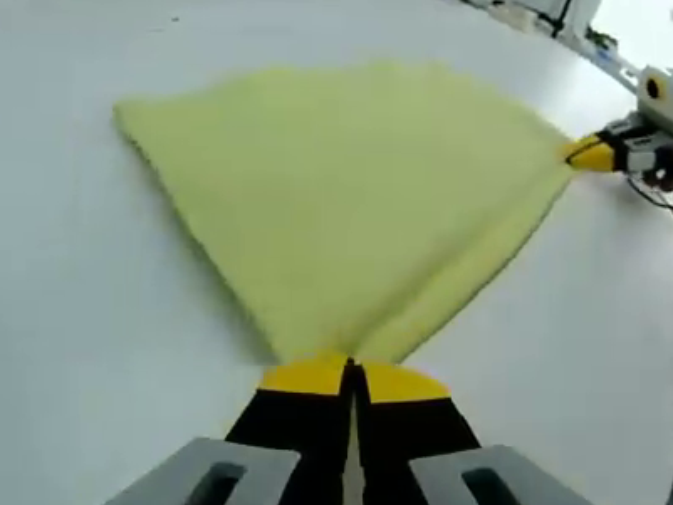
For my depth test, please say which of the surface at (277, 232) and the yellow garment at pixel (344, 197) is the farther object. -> The yellow garment at pixel (344, 197).
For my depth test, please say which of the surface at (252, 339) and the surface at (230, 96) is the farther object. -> The surface at (230, 96).
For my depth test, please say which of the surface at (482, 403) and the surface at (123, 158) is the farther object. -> The surface at (123, 158).
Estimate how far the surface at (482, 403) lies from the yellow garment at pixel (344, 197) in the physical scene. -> Around 12.2 centimeters.
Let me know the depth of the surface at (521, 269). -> Around 18.6 centimeters.
